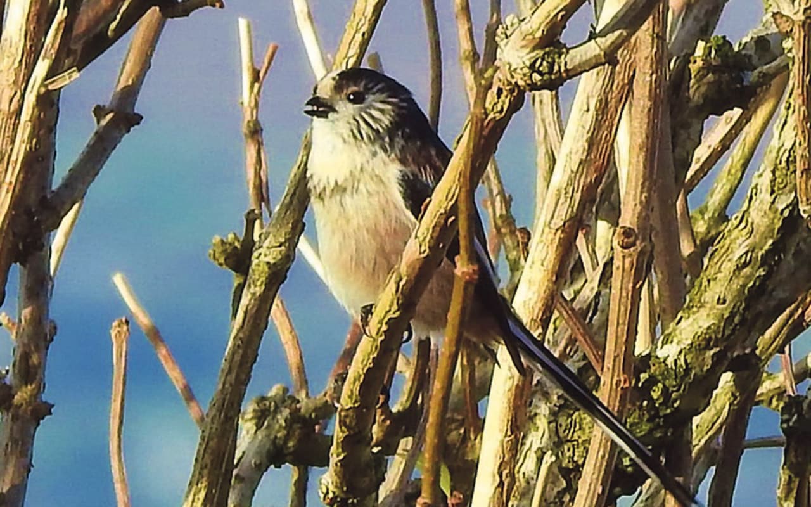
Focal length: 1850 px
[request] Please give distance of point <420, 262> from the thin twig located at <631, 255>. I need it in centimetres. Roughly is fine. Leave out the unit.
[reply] 5
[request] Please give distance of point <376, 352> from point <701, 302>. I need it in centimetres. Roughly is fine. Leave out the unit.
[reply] 10
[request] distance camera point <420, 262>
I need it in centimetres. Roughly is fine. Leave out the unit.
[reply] 44
